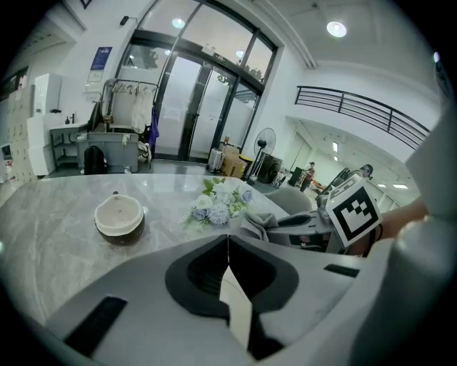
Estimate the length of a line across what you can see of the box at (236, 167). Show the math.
Real span ≈ 56.9 cm
Opposite edges: (222, 163), (244, 170)
Apparent span = √((244 - 222)² + (170 - 163)²) = 23 px
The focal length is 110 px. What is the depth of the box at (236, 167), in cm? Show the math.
Distance = focal length · real span / apparent span = 110 · 56.9 / 23 = 272.1 cm
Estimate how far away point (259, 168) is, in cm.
305.5
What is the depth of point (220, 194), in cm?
29.4
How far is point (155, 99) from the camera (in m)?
1.550
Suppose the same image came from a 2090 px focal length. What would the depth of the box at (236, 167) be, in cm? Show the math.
Distance = focal length · real span / apparent span = 2090 · 56.9 / 23 = 5170.5 cm
